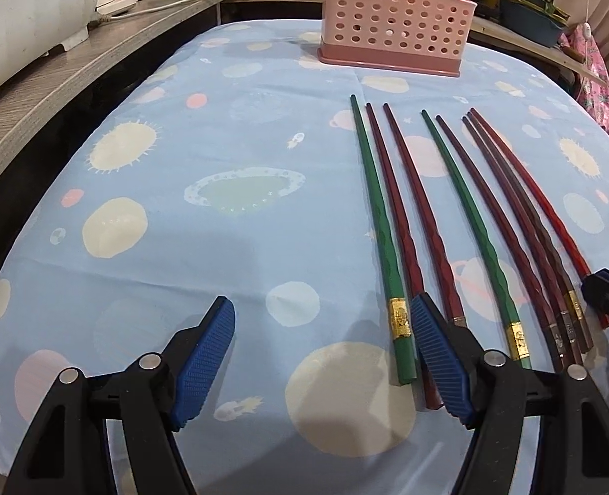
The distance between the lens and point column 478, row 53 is 406 millimetres.
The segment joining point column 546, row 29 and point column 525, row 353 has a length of 941 millimetres.
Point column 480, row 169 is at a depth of 202 millimetres.
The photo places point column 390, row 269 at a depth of 149 millimetres.
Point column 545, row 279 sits 143 millimetres from the camera.
